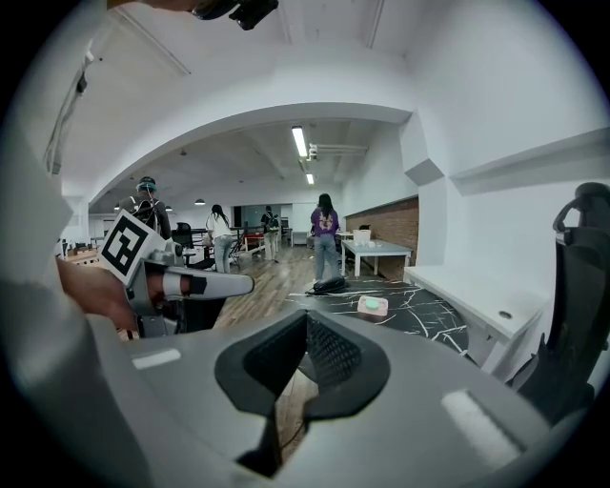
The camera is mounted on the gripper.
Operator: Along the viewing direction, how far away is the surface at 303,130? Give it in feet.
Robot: around 8.2 ft
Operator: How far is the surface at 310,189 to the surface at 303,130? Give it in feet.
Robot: around 10.2 ft
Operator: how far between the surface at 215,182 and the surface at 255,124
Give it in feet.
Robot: around 16.1 ft
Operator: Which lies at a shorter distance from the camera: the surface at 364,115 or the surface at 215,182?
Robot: the surface at 364,115
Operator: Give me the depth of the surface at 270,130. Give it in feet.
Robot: around 8.8 ft
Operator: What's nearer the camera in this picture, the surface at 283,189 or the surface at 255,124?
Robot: the surface at 255,124
